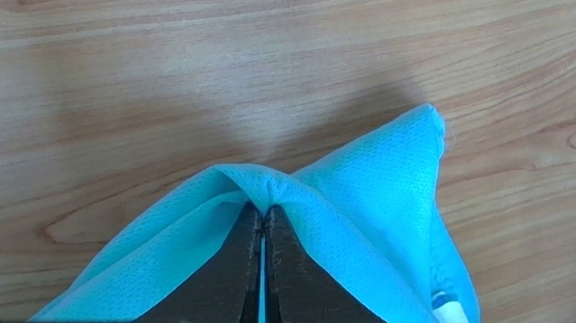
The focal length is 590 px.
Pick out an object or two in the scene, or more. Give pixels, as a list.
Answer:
- pinched cloth [317, 219]

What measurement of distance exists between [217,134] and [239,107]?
0.011 meters

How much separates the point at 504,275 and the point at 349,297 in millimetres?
190

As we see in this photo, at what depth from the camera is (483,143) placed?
0.232m

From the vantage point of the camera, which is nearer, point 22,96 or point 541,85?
point 22,96

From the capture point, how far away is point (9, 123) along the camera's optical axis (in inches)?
6.35

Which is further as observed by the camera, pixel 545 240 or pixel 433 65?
pixel 545 240

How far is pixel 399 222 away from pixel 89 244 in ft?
0.327

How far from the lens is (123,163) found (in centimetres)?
17.8

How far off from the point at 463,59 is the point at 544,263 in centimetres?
10.9

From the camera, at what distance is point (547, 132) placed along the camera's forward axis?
244 millimetres

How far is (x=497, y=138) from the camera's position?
0.769 feet

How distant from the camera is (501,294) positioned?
10.31 inches

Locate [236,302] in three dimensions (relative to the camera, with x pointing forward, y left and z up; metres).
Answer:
(0.086, 0.008, -0.021)

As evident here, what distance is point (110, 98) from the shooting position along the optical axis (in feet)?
0.560

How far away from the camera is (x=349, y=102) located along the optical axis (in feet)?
0.665

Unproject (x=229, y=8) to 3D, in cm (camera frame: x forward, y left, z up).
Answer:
(17.7, 1.8, 4.7)

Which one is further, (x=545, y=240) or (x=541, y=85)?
(x=545, y=240)
